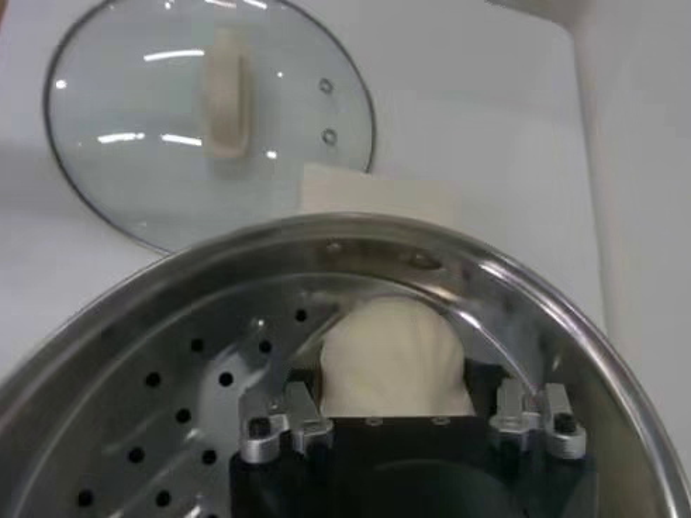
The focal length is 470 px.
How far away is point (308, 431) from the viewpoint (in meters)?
0.147

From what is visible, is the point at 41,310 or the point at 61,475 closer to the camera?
the point at 61,475

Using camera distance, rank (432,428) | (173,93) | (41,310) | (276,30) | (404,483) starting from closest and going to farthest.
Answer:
(404,483), (432,428), (41,310), (173,93), (276,30)

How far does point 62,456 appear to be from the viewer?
0.224 metres

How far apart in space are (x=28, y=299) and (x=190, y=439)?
202 millimetres

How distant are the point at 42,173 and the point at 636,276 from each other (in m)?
0.559

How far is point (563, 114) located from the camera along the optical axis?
1.761 ft

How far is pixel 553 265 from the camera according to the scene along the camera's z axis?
474 millimetres

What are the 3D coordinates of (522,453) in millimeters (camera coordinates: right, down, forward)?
(57, 63, 145)

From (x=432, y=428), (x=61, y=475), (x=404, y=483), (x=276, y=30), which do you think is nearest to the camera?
(x=404, y=483)

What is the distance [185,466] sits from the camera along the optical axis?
244 millimetres

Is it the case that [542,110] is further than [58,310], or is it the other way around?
[542,110]

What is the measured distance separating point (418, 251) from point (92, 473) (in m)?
0.199

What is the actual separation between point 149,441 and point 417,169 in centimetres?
33.9

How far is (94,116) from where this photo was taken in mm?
412

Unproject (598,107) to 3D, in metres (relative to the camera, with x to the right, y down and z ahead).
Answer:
(0.306, -0.182, 0.541)

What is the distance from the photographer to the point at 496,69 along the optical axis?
0.533 meters

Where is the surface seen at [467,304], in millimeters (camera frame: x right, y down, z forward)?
(69, 26, 256)

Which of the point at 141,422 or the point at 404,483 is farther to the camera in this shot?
the point at 141,422

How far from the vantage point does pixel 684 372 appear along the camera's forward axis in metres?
0.399

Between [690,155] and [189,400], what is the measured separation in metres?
0.479

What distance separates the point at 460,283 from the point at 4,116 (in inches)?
15.44

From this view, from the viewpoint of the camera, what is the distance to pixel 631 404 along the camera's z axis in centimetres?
22.8
